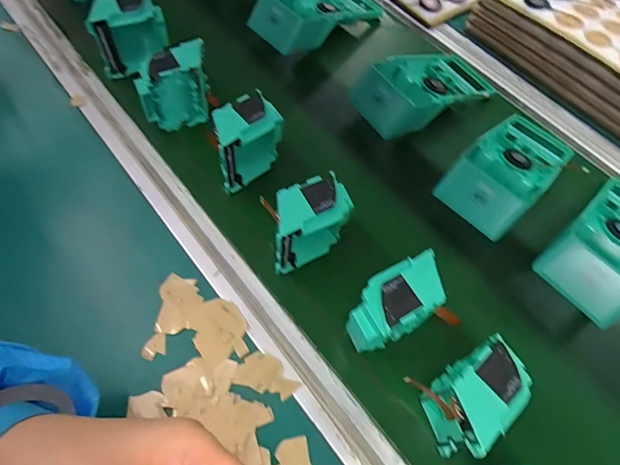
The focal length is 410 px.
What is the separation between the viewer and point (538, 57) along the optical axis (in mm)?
526

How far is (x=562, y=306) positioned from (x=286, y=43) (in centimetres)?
42.5

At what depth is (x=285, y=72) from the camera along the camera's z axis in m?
0.526

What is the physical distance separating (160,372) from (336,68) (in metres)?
0.435

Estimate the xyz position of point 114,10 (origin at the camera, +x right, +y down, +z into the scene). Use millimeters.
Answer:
(-210, -239, 438)

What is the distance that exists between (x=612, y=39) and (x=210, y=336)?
563 millimetres

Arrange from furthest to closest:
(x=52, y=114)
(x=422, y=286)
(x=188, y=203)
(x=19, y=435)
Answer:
1. (x=52, y=114)
2. (x=188, y=203)
3. (x=422, y=286)
4. (x=19, y=435)

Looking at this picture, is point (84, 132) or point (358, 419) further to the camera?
point (84, 132)

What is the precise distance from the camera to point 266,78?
0.515m

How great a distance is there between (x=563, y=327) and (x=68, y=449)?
1.329ft

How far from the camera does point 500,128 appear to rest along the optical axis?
1.530 feet

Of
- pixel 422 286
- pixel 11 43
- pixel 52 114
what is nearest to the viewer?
pixel 422 286

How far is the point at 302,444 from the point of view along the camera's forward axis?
307mm

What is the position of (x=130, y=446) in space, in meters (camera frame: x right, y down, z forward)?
(-0.081, 0.096, 0.183)

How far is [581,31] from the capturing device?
0.487m

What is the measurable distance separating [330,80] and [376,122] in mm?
110

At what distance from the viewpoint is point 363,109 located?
0.472 meters

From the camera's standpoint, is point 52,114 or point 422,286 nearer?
point 422,286

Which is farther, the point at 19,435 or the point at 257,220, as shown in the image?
the point at 257,220

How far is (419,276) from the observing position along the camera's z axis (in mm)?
309

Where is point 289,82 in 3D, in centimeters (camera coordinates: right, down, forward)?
(-2.6, -19.5, 52.7)

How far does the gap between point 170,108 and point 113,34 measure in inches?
4.97

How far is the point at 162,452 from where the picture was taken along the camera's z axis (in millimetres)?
184
